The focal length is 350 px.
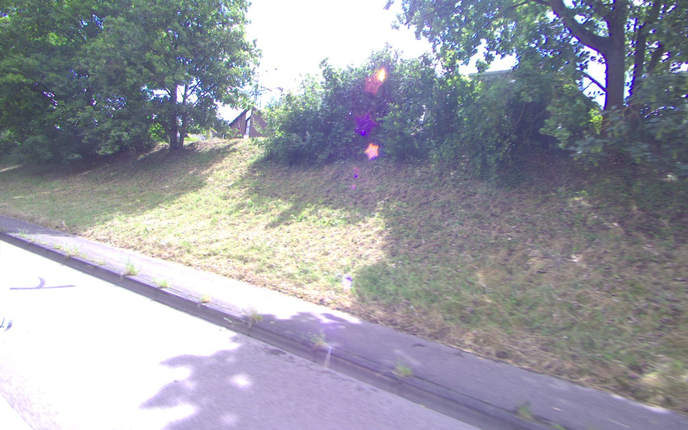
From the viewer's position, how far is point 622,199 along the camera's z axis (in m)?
7.63

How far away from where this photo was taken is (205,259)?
25.5ft

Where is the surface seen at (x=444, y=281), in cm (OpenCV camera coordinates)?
(167, 92, 593)

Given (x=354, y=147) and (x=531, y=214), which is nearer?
(x=531, y=214)

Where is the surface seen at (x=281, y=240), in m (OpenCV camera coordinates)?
(-1.47, 0.36, 8.15)

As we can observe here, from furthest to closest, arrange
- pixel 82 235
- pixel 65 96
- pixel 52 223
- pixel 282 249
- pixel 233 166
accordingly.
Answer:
pixel 65 96 → pixel 233 166 → pixel 52 223 → pixel 82 235 → pixel 282 249

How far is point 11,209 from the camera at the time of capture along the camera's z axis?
13586mm

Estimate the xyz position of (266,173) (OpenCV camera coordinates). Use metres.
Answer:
(-3.17, -1.95, 14.15)

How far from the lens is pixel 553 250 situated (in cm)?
642

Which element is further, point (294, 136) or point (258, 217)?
point (294, 136)

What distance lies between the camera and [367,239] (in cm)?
791

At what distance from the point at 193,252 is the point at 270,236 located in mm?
1757

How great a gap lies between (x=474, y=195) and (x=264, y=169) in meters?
8.83

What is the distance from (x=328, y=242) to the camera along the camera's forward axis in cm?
790

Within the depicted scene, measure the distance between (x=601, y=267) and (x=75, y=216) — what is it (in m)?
14.6

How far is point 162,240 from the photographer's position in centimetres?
874

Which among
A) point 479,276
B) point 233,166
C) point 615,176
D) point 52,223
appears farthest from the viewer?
point 233,166

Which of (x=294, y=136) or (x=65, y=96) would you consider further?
(x=65, y=96)

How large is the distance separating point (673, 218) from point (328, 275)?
6.68 meters

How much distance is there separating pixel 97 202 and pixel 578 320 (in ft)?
51.6

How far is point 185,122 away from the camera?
19.5 m

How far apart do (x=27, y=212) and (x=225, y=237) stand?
968cm

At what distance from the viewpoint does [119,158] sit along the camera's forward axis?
22137 mm
